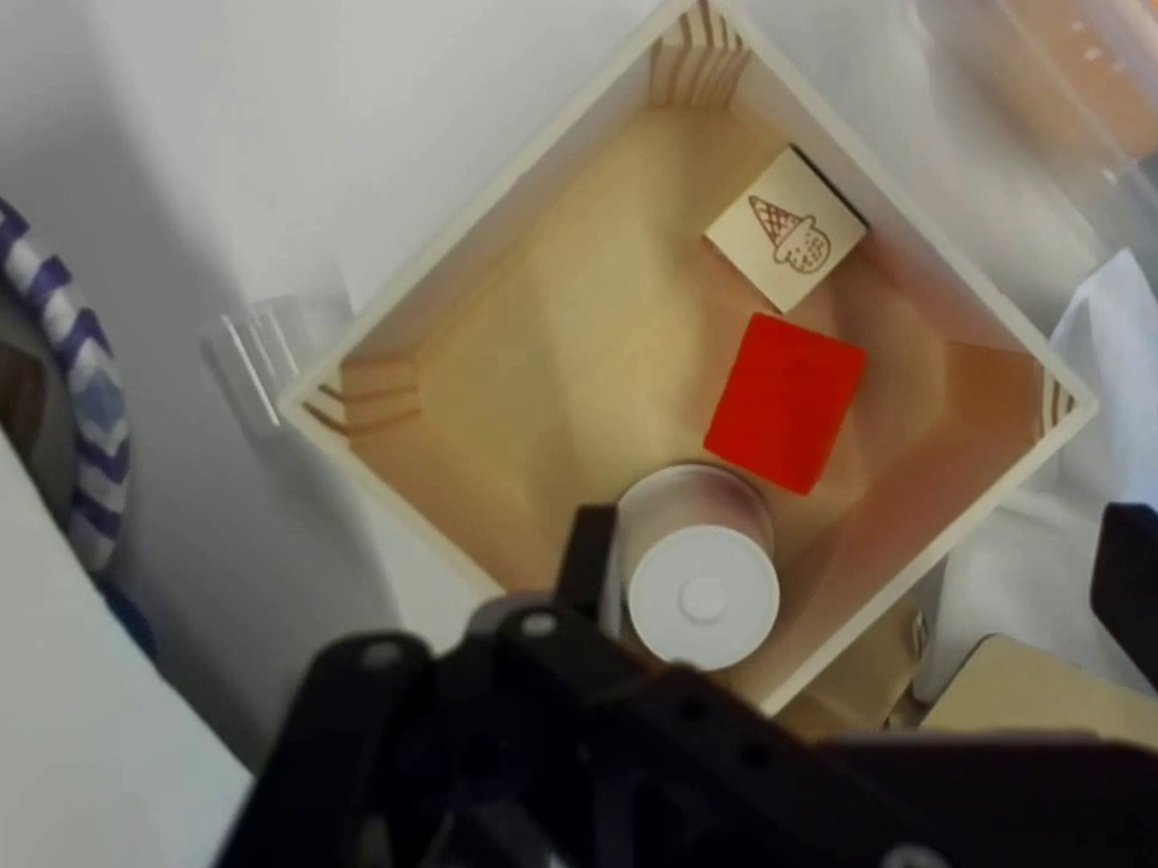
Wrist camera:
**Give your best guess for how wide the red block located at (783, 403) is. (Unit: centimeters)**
3.2 cm, roughly.

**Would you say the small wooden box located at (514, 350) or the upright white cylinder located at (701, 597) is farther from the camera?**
I'd go with the small wooden box.

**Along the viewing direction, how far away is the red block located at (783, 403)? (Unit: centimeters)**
Its depth is about 23.2 cm.

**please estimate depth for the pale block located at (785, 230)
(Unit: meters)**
0.225 m or so.

